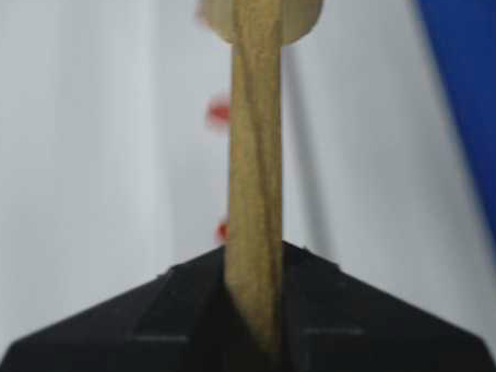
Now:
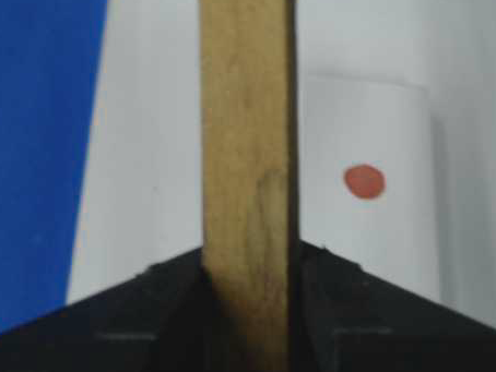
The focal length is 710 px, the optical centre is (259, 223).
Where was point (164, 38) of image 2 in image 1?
out of view
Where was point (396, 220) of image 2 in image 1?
hidden
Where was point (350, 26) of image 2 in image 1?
out of view
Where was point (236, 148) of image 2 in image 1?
moved
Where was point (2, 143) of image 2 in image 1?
out of view
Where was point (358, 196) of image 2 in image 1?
[211, 28]
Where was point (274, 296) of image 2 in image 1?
moved
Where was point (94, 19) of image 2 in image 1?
out of view
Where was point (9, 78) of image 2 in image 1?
out of view
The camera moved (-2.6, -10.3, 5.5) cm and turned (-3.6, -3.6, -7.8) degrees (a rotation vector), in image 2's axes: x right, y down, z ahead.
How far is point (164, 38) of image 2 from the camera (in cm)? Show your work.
Same point in image 1: out of view, so can't triangulate
Depth by eye ~ 32.0 cm
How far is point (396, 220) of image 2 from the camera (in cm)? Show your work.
Same point in image 1: hidden, so can't triangulate
Depth by eye ~ 26.9 cm
